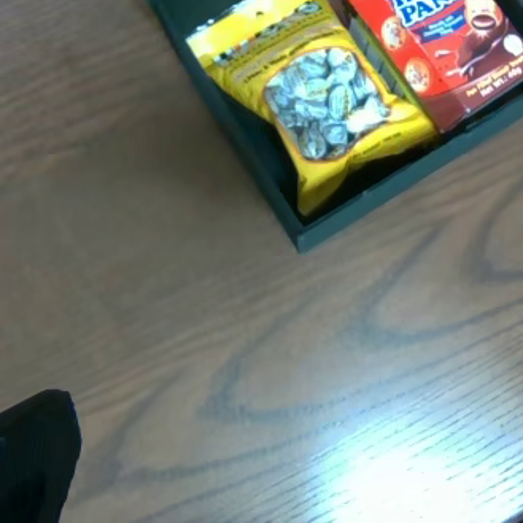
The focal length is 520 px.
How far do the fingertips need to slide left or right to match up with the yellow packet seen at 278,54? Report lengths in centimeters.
2.1 cm left.
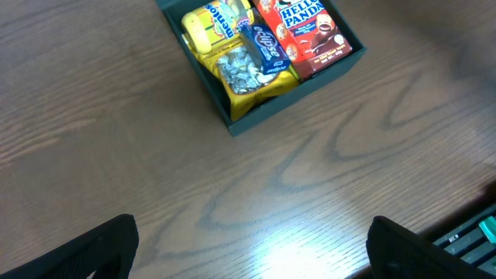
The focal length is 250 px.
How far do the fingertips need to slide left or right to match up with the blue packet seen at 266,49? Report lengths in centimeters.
2.1 cm right.
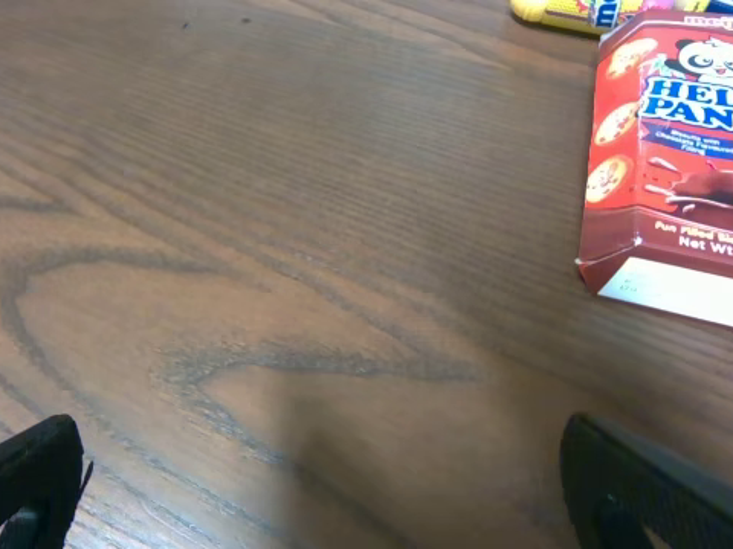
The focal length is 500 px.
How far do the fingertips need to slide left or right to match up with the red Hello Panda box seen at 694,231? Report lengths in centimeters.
13.1 cm right.
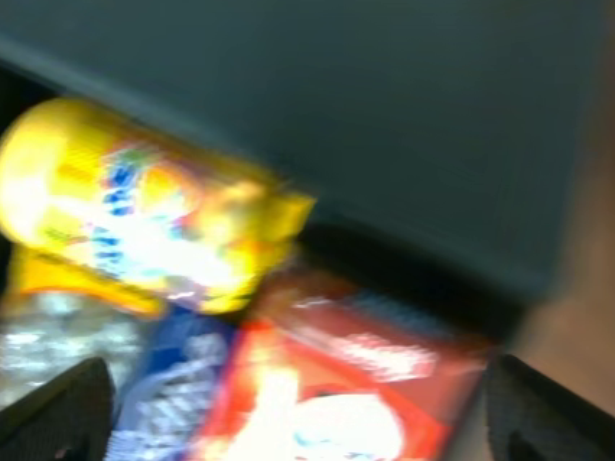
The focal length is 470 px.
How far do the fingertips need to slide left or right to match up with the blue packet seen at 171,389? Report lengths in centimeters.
4.6 cm left.
